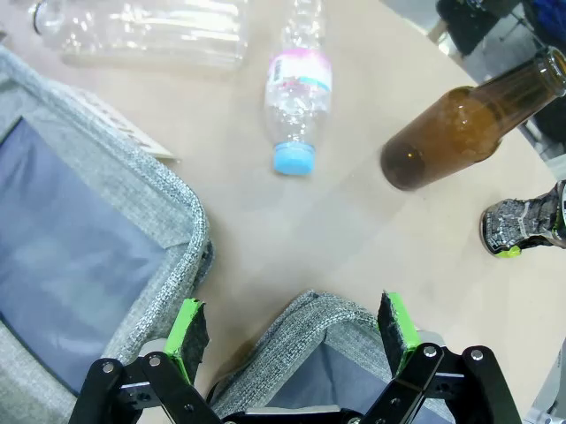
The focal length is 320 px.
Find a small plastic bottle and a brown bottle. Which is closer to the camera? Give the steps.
Small plastic bottle: at (300, 98), depth: about 23.8 cm
Brown bottle: at (460, 128), depth: about 18.0 cm
Compare the depths: 18.0 < 23.8
Closer to the camera: brown bottle
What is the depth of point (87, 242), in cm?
23.5
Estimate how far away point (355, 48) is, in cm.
30.2
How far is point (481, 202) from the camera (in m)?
0.301
